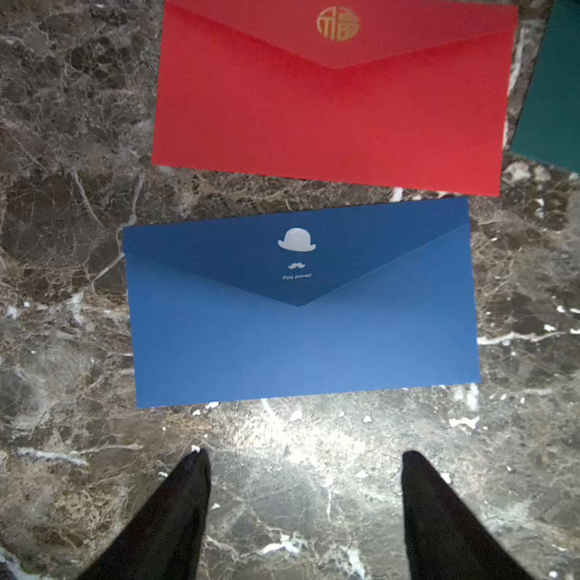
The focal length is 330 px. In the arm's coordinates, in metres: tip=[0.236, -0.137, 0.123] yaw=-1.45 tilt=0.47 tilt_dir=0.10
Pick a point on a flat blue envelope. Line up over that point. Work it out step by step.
Flat blue envelope: pixel (303, 341)
Where the gripper would land: (295, 366)
Error right in the image ≈ 0.005 m
Error up in the image ≈ 0.015 m
Image right, in the arm's axes = (cos(yaw), sin(yaw)) = (cos(-1.45), sin(-1.45)) = (0.121, -0.993)
Image up, in the arm's axes = (-sin(yaw), cos(yaw)) = (0.993, 0.121)
Move = error right · image right + error up · image up = 0.005 · (0.121, -0.993) + 0.015 · (0.993, 0.121) = (0.015, -0.003) m
Target = tip + move = (0.236, -0.137) + (0.015, -0.003) = (0.251, -0.140) m
Distance to move = √(0.015² + (-0.003)²) = 0.015 m
Already lined up (within 0.02 m)? 0.015 < 0.02, so yes
